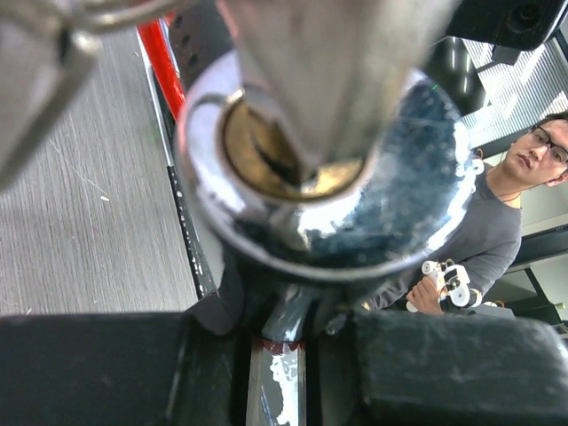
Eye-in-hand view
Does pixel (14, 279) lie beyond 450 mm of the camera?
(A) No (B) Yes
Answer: (A) No
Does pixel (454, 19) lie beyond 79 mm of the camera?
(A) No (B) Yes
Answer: (B) Yes
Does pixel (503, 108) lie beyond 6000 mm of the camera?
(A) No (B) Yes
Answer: (A) No
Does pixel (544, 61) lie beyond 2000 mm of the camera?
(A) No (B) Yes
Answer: (B) Yes
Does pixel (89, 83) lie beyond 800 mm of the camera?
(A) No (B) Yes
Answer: (A) No
